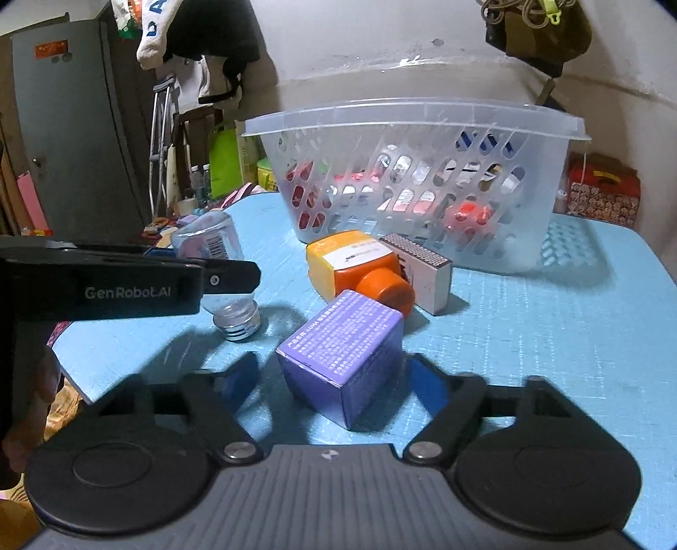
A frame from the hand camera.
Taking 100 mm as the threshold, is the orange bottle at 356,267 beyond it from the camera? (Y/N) Y.
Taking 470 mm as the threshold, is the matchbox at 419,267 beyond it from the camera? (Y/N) N.
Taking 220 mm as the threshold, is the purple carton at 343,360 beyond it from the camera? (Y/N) N.
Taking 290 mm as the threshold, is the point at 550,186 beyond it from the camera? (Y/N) N.
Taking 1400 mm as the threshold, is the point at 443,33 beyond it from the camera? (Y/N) N.
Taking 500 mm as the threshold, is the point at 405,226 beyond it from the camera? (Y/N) N.
